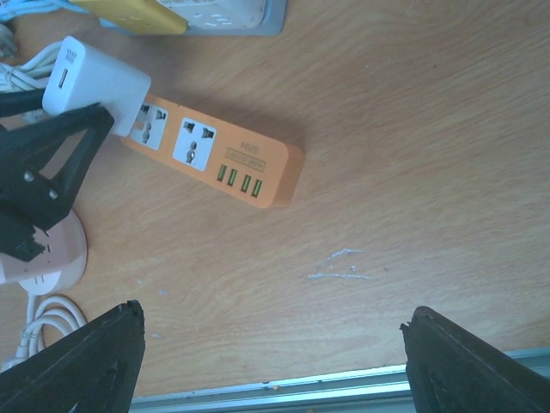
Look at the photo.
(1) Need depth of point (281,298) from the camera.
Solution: 27.1 centimetres
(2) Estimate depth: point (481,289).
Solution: 21.1 centimetres
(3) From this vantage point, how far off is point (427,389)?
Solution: 8.2 centimetres
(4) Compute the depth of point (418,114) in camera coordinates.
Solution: 22.1 centimetres
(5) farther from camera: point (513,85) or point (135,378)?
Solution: point (513,85)
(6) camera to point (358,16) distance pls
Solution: 23.2 centimetres
